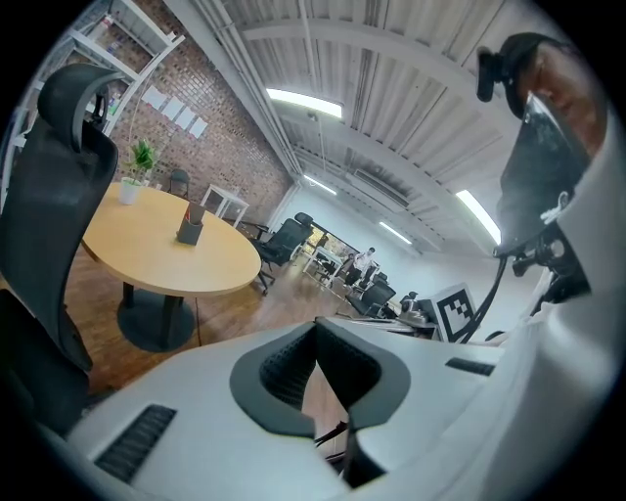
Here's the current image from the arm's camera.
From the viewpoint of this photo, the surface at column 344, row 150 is two hundred eighty-one centimetres away.
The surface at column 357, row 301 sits two hundred forty centimetres from the camera.
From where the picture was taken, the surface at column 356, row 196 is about four hundred thirty-four centimetres away.
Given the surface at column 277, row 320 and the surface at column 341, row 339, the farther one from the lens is the surface at column 277, row 320.
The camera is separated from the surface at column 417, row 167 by two hundred five centimetres.
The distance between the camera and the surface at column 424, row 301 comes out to fifteen centimetres.
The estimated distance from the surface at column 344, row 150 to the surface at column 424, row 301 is three hundred forty-eight centimetres.
